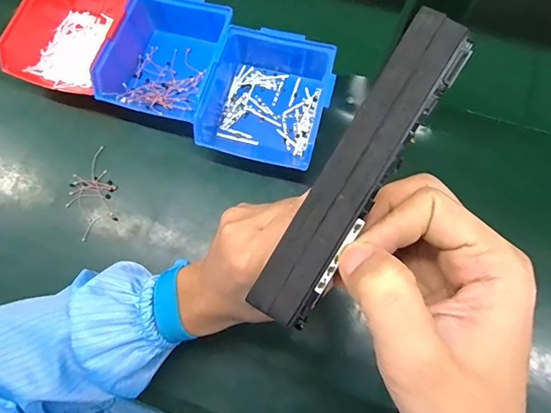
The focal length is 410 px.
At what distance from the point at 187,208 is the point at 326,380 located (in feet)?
0.707

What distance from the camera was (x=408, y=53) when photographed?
0.167 meters

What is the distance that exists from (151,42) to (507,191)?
1.514 feet

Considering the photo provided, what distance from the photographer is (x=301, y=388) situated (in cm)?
38.8

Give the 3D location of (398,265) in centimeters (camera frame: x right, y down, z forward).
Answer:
(4.5, 2.1, 15.4)

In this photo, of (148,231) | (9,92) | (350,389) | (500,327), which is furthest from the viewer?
(9,92)

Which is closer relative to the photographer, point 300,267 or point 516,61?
point 300,267

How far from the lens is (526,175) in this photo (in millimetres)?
464

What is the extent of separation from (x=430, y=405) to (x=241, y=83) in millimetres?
392

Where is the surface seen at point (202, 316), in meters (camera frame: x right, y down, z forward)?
(-0.053, 0.080, 0.308)

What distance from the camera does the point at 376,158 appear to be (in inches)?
6.84

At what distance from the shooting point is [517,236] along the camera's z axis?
0.450 meters

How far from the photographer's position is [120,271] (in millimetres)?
336

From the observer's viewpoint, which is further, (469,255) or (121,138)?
(121,138)

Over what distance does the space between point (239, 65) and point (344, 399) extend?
365 mm

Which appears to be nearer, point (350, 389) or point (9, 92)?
point (350, 389)

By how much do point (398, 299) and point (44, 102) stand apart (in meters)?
0.486

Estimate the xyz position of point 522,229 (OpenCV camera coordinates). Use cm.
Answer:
(26.7, 2.3, 45.0)

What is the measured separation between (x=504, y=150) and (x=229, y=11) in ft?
1.165

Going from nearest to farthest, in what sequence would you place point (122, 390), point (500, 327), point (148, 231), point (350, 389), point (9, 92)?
1. point (500, 327)
2. point (122, 390)
3. point (350, 389)
4. point (148, 231)
5. point (9, 92)

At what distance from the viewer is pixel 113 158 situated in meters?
0.452

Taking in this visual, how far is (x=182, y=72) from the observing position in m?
0.477

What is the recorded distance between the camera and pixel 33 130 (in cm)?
46.2
